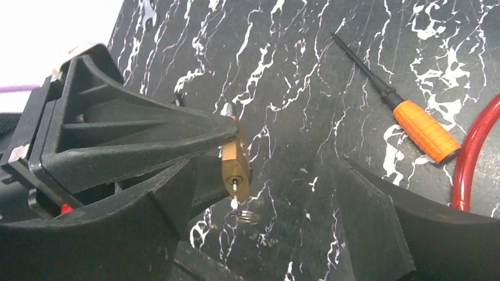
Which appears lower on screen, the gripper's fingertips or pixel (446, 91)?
In the shot, the gripper's fingertips appear lower than pixel (446, 91).

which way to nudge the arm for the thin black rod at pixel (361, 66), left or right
From what I can see, right.

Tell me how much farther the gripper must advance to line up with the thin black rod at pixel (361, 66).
0.161 m in the pointing direction.

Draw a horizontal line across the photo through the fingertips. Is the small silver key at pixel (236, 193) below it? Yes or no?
Yes.

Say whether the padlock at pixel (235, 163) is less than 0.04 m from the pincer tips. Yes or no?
yes

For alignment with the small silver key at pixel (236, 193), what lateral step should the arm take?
Looks like 0.009 m left.

